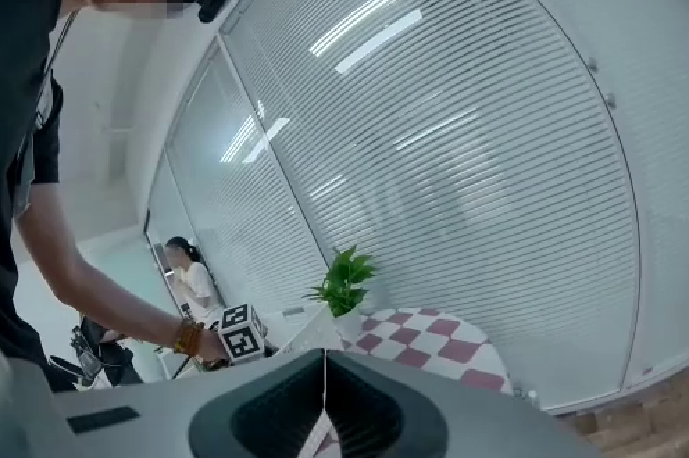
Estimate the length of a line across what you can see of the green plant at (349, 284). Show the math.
True span ≈ 14.7 cm
Edge pixels: (329, 270), (364, 295)
Span in the image = √((364 − 329)² + (295 − 270)²) = 43 px
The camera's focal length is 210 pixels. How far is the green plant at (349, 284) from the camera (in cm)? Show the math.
Distance = focal length × true span / span in the image = 210 × 14.7 / 43 = 71.8 cm
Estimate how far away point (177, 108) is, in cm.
111.5
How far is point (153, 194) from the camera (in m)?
1.844
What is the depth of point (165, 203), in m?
1.666
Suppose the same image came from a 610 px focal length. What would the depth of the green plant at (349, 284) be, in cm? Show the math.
Distance = focal length × true span / span in the image = 610 × 14.7 / 43 = 208.5 cm
